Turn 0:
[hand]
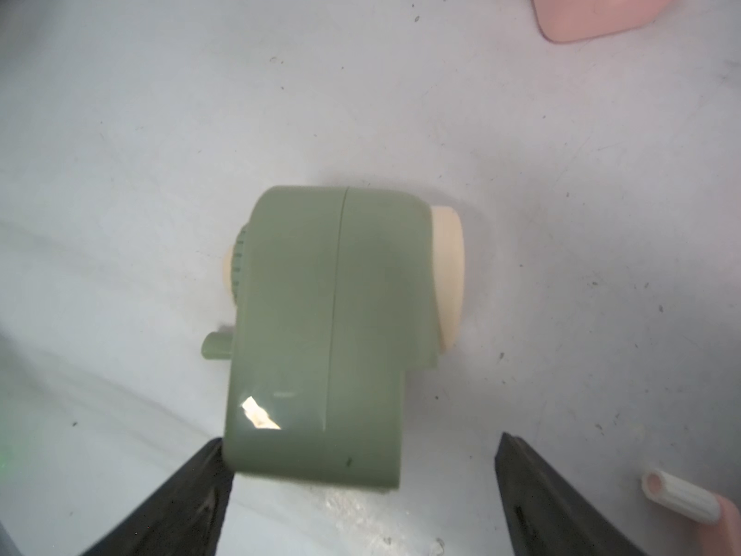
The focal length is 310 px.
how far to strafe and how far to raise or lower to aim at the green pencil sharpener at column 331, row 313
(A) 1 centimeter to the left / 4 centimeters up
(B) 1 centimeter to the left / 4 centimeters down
A

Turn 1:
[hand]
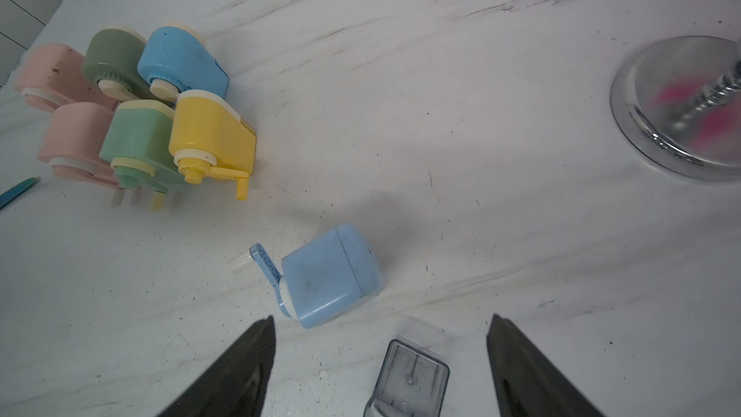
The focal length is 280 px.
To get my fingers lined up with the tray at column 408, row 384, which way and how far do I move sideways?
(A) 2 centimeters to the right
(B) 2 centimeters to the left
A

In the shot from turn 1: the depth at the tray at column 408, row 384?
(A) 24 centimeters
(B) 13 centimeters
A

